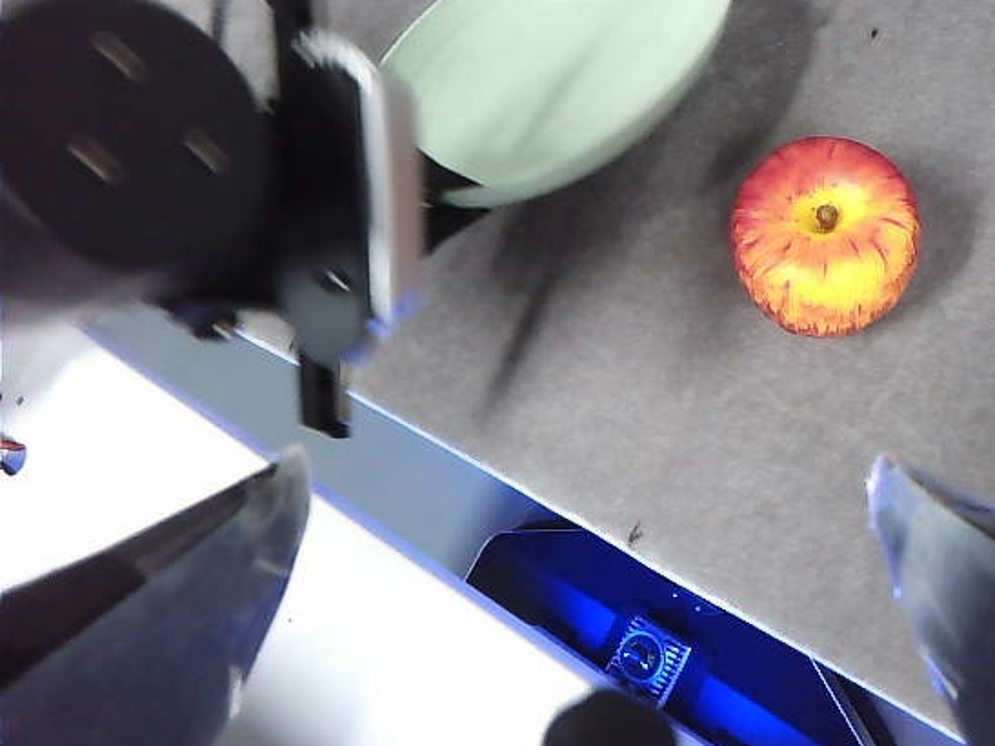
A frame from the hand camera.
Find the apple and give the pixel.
(823, 237)
